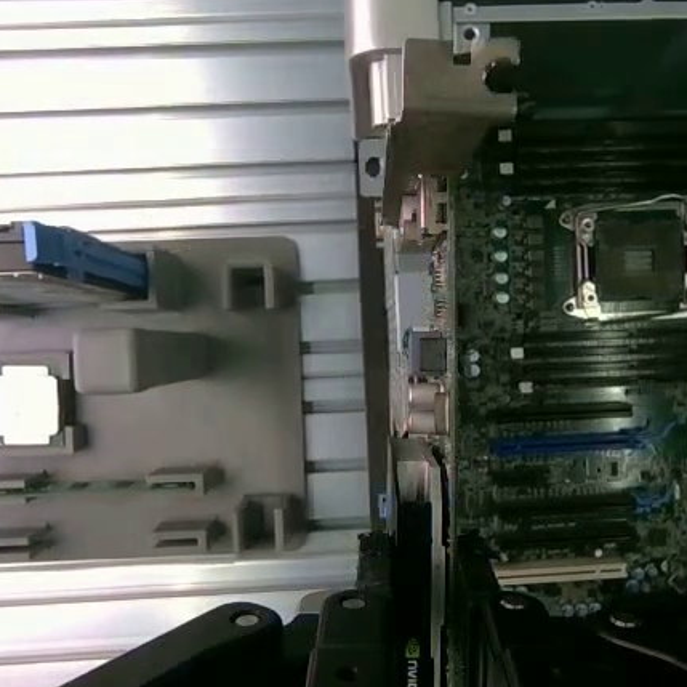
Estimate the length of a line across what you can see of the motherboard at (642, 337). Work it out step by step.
True size ≈ 30.2 cm
Edge pixels: (640, 126), (645, 592)
Apparent size = sqrt((645 - 640)^2 + (592 - 126)^2) = 466 px
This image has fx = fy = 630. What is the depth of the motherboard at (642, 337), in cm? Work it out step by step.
Distance = focal length * true size / apparent size = 630 * 30.2 / 466 = 40.8 cm
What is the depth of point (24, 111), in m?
0.415
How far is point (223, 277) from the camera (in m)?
0.377
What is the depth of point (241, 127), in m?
0.418
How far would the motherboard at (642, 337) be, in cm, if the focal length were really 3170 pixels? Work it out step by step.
Distance = focal length * true size / apparent size = 3170 * 30.2 / 466 = 205.4 cm
